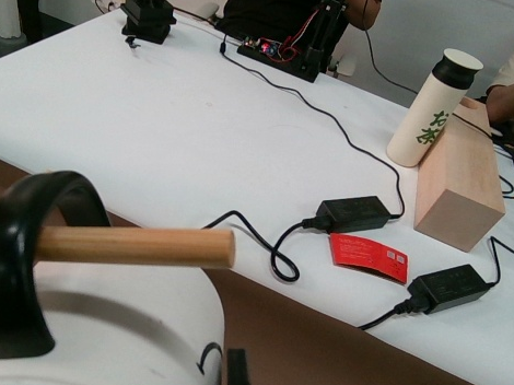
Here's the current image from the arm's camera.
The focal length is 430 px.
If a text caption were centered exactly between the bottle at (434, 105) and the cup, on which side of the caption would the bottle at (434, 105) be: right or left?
right
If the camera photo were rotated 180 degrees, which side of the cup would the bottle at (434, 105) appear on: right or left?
left
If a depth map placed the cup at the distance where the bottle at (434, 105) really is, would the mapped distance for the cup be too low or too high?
too high
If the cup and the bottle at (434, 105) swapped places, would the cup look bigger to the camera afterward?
no
